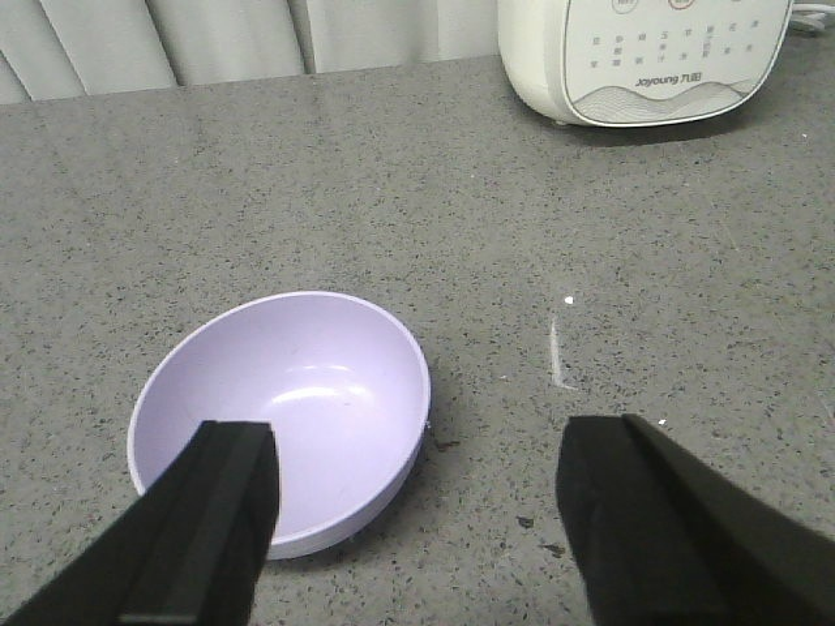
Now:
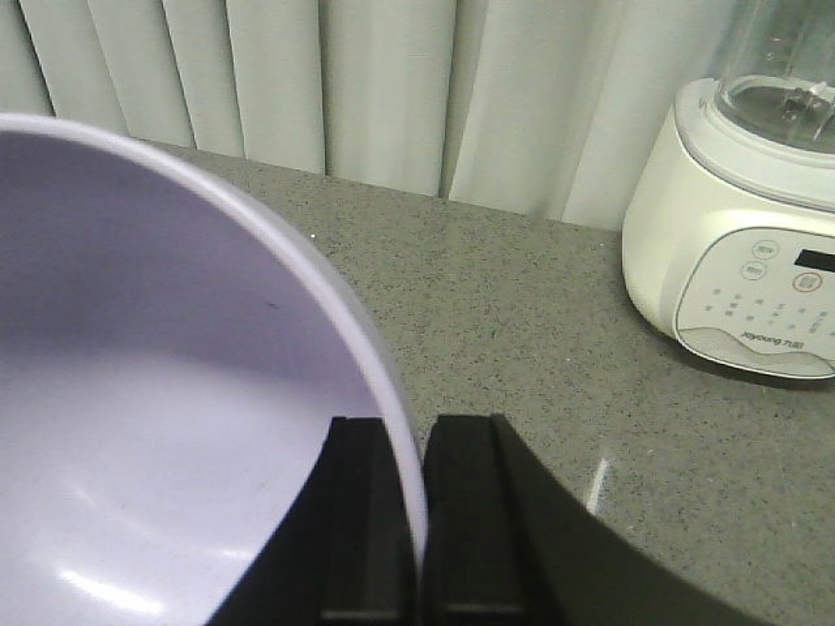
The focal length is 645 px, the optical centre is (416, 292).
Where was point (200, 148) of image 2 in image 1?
[35, 99]
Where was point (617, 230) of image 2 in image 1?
[496, 50]
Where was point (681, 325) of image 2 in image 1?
[574, 96]
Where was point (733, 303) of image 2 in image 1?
[617, 48]
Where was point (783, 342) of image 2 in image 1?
[680, 78]
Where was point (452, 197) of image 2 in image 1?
[319, 70]
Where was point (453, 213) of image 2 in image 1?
[323, 83]
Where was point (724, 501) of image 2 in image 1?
[661, 249]
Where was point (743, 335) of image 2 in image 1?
[638, 84]
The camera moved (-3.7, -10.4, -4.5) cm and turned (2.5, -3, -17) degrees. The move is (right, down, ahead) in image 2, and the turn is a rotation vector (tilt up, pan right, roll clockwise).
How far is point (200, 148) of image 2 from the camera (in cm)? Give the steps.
In image 1: (35, 99)
Lens distortion: small
With the camera's turn undone = (35, 99) rotated by (-2.5, 3, 17) degrees = (149, 40)
Parallax in y = 40 - 148 = -108 px
Pixels from centre = 40 - 292 = -252 px
Depth = (focal length * move down - pixels from centre * move ahead) / parallax = (645 * (-10.4) - (-252) * (-4.5)) / (-108) = (-6708 - 1134) / (-108) = -7842 / (-108) = 72.6 cm
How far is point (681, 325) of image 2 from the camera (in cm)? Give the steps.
In image 1: (574, 96)
Lens distortion: small
With the camera's turn undone = (574, 96) rotated by (-2.5, 3, 17) degrees = (655, 183)
Parallax in y = 183 - 325 = -142 px
Pixels from centre = 183 - 292 = -109 px
Depth = (focal length * move down - pixels from centre * move ahead) / parallax = (645 * (-10.4) - (-109) * (-4.5)) / (-142) = (-6708 - 490.5) / (-142) = -7198.5 / (-142) = 50.7 cm
